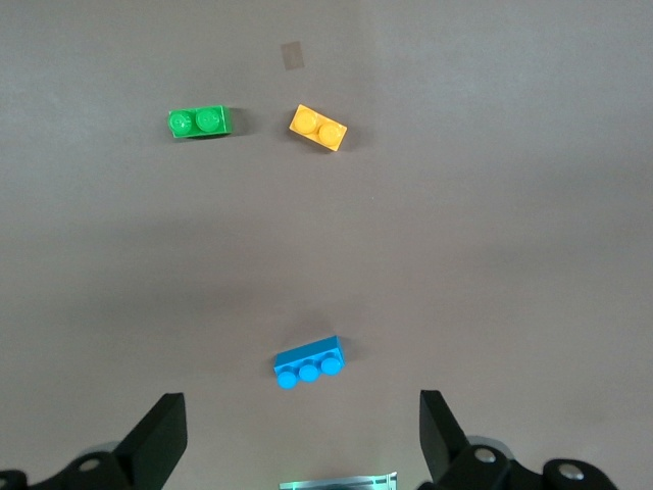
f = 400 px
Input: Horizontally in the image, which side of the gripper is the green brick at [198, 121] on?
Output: left
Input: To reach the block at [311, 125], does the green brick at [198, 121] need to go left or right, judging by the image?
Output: right
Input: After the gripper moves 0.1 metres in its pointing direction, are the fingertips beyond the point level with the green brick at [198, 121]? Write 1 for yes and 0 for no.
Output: 0
